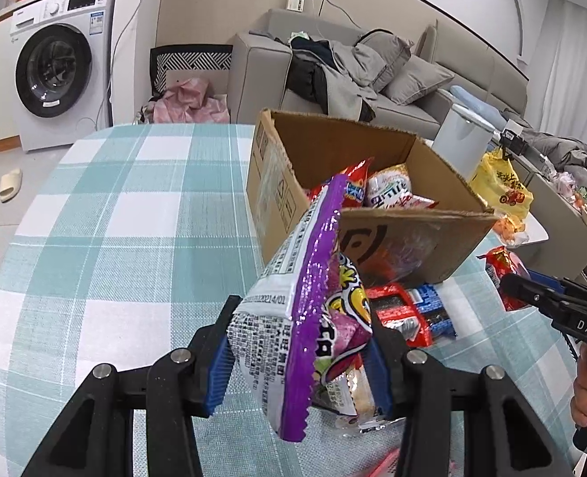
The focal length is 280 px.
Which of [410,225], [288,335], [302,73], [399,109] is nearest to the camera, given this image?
[288,335]

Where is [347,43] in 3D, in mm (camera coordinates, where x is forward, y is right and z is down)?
(1717, 415, -1507)

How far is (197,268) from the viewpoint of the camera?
11.35 inches

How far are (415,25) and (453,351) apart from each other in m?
2.797

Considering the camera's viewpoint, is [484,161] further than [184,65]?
No

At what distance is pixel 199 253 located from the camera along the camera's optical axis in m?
0.303

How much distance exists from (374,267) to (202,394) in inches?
8.77

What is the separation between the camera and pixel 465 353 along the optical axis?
268 millimetres

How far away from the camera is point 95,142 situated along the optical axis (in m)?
0.426

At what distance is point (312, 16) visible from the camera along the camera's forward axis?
1534mm

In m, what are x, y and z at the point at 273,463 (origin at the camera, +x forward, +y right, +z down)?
(0.164, -0.017, 0.179)

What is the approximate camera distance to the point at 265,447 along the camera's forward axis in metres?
0.174

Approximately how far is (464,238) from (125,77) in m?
1.889

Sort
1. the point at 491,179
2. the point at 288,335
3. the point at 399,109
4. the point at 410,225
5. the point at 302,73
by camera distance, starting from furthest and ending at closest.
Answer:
1. the point at 399,109
2. the point at 302,73
3. the point at 491,179
4. the point at 410,225
5. the point at 288,335

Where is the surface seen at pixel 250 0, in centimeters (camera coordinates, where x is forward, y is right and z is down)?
(145.6, -33.0, -176.5)

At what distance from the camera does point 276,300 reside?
85 mm

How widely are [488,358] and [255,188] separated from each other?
37.6 centimetres

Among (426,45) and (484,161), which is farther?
(426,45)

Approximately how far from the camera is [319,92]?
1293 mm

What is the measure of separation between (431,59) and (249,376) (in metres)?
2.902

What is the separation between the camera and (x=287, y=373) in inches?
2.95

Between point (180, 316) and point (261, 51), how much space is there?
1332 mm

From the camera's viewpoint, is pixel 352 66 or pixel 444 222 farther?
pixel 352 66
